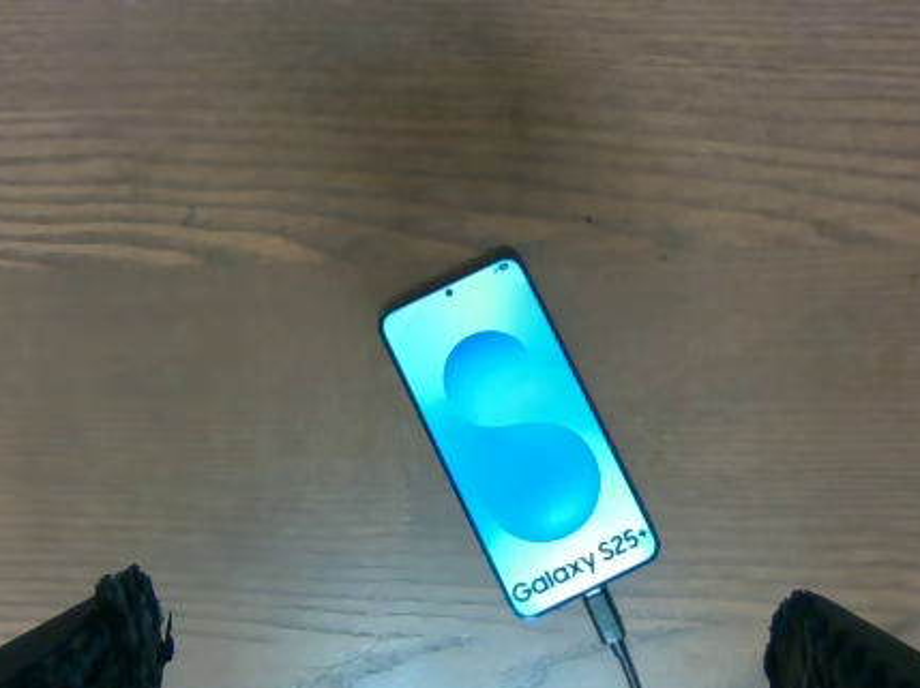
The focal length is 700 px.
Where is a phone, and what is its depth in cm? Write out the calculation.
Pixel: (543, 489)
Opposite edges: (440, 279), (592, 588)
Apparent size = √((592 - 440)² + (588 - 279)²) = 344 px
Real size ≈ 16.0 cm
Depth = focal length · real size / apparent size = 700 · 16.0 / 344 = 32.6 cm
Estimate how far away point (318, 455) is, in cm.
33.0
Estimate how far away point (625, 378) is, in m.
0.34
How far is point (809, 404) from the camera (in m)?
0.34
